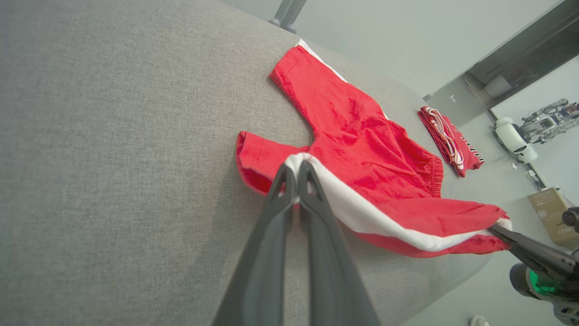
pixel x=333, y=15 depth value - 72.4 cm
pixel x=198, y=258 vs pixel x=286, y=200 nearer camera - Pixel x=286, y=200
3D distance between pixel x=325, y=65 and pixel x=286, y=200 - 34.0 cm
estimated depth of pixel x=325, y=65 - 37.1 cm
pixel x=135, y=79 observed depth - 19.3 cm
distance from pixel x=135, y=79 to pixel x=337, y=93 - 26.7 cm
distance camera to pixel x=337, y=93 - 35.0 cm
